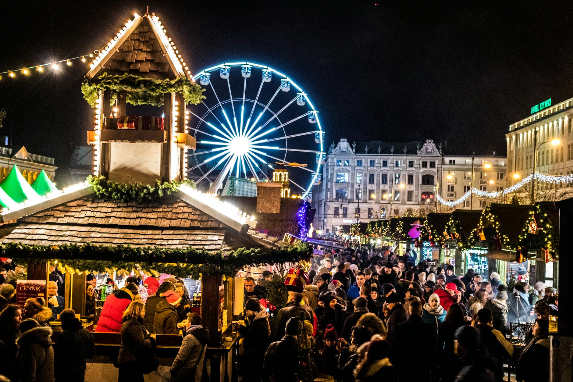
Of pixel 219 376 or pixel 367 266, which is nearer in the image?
pixel 219 376

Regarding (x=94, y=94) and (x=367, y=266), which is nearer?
(x=94, y=94)

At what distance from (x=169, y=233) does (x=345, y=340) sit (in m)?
2.79

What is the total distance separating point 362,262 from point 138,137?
15.0m

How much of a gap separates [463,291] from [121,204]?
7897mm

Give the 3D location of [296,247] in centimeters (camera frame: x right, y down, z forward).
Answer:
(14, 83, 802)

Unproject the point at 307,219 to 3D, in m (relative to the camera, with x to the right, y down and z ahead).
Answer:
(0.85, 1.15, 21.75)

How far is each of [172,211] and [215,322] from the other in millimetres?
1797

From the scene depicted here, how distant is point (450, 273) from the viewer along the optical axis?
627 inches

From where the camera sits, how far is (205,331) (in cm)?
645

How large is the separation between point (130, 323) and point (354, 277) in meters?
9.35

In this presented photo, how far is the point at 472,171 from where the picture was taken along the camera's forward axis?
2977 centimetres

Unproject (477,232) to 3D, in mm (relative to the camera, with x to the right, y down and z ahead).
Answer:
(5300, 1144, 15242)

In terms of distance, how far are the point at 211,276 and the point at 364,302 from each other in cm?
224

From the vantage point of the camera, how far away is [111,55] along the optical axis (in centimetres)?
849

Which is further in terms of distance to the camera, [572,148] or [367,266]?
[572,148]

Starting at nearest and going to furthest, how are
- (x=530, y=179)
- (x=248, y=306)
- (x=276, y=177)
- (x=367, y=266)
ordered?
(x=248, y=306) < (x=367, y=266) < (x=276, y=177) < (x=530, y=179)

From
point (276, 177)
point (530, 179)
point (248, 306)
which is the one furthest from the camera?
point (530, 179)

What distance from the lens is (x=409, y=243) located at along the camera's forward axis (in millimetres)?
28078

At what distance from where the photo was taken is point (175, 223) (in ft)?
25.5

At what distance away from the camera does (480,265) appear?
67.9 ft

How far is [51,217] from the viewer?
26.2 ft

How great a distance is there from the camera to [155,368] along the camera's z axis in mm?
6469
